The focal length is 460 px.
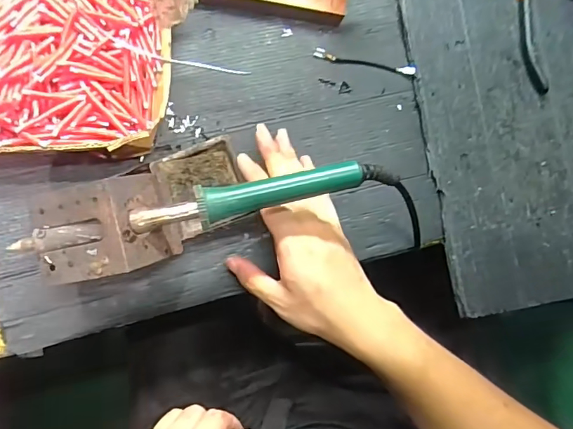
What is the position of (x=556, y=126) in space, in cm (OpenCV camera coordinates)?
(27.1, -8.9, 50.7)

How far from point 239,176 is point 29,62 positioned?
0.190m

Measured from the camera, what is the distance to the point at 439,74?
0.478 meters

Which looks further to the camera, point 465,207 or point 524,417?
point 465,207

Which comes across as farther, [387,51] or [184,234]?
[387,51]

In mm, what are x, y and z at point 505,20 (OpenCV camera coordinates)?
(222, -198, 509)

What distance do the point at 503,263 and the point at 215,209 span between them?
0.992ft

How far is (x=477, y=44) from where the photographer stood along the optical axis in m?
0.493

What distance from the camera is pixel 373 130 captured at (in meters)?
0.457

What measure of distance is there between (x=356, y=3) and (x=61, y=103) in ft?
0.964

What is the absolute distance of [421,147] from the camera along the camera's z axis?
1.525ft

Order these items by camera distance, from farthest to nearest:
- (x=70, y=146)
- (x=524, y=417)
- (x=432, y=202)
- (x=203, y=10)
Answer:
(x=432, y=202), (x=203, y=10), (x=524, y=417), (x=70, y=146)

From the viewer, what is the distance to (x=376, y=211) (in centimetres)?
44.6

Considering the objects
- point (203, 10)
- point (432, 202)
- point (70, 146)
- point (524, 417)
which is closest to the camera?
point (70, 146)

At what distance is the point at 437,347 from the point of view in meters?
0.389

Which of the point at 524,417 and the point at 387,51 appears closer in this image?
the point at 524,417

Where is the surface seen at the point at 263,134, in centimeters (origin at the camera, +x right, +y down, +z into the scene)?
(-2.1, -6.9, 40.3)

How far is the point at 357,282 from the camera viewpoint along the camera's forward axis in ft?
1.259

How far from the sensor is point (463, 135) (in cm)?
47.8

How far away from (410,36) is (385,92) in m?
0.063

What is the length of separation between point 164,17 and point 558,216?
0.419 meters

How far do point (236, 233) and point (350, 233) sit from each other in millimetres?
107

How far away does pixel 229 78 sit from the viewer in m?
0.428
